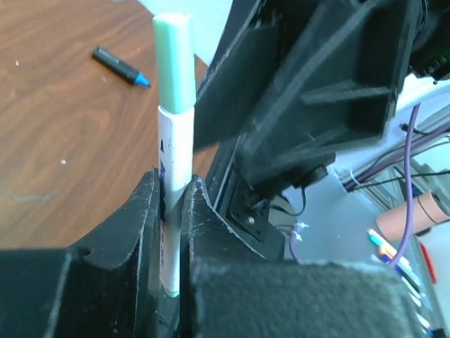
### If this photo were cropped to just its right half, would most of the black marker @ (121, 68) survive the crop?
No

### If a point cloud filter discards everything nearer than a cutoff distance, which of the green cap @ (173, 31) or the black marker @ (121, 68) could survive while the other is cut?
The black marker

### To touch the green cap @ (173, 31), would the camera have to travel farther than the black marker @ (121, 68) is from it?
No

